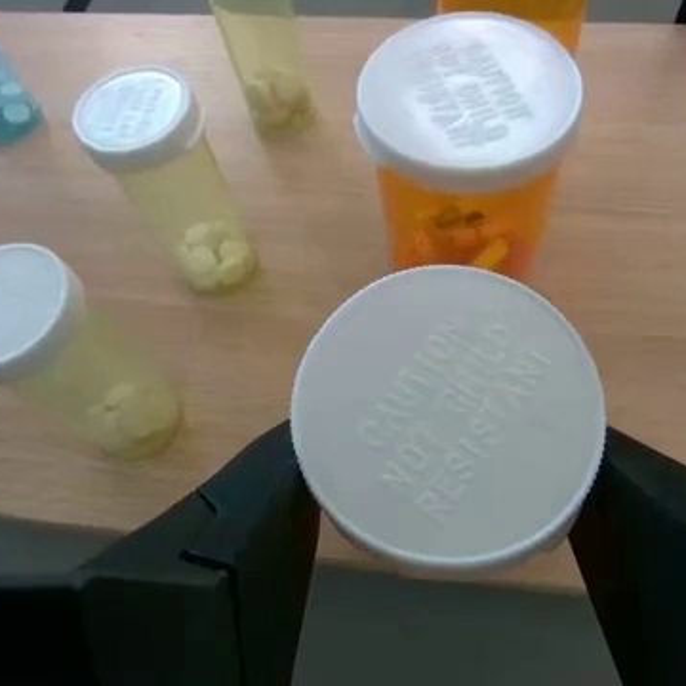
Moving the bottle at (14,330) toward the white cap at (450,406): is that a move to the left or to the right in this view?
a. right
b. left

a

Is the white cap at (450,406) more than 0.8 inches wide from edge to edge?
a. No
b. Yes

b

